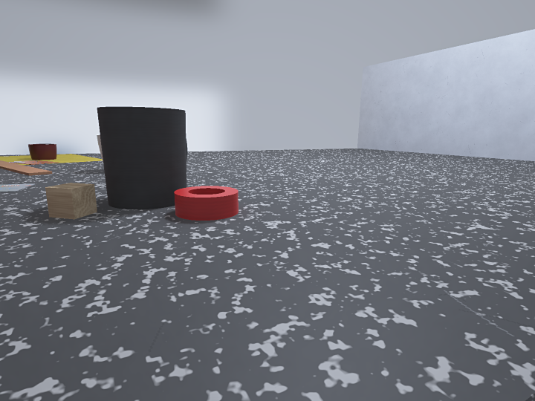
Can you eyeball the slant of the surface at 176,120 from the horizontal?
89 deg
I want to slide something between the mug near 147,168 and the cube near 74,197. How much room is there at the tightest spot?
18 mm
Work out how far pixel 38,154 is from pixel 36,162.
77 mm
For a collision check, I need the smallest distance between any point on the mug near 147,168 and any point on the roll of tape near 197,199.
15 mm
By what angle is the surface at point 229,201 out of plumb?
0 deg
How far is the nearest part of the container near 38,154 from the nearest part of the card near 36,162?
12 mm
